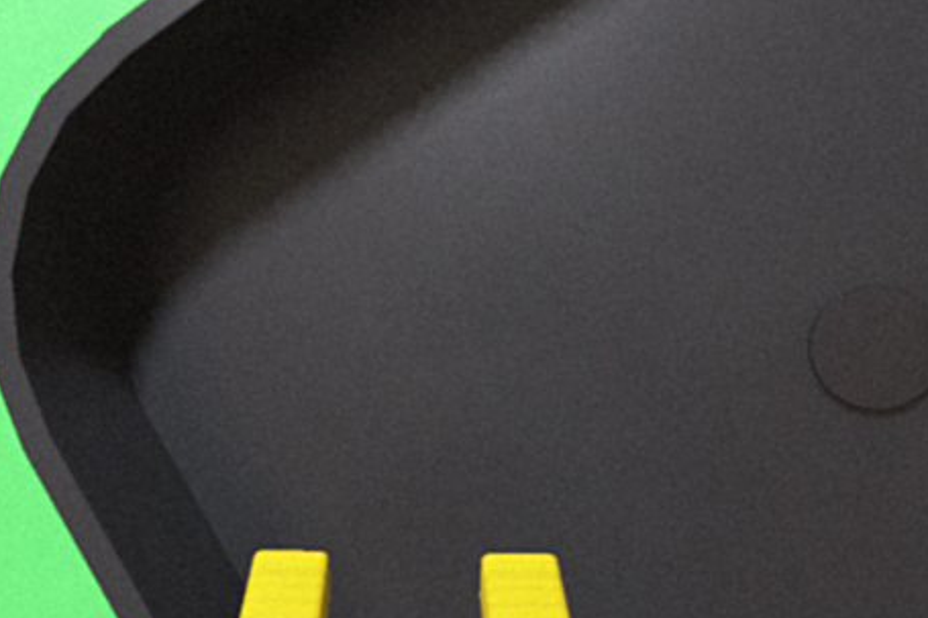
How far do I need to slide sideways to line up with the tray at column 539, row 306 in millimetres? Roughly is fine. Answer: right by 28
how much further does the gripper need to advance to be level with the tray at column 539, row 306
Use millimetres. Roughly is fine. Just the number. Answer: 58
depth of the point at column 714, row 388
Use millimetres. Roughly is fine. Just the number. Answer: 187
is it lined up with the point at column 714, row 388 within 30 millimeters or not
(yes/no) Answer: No
